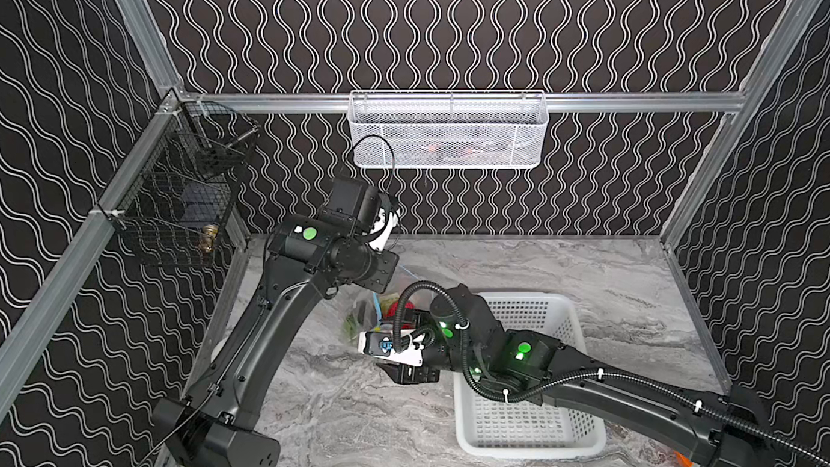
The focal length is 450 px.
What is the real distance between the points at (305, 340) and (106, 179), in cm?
48.5
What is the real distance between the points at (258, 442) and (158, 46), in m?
0.803
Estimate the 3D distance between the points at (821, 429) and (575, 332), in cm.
42.7
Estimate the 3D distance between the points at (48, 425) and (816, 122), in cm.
131.9
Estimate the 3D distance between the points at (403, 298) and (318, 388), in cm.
52.3
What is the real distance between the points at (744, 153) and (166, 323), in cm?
128.3
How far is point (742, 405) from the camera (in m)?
0.445
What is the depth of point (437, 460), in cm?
86.3
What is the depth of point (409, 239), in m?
1.241
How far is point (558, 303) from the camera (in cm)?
97.7
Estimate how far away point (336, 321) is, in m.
1.065
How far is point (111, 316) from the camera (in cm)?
76.3
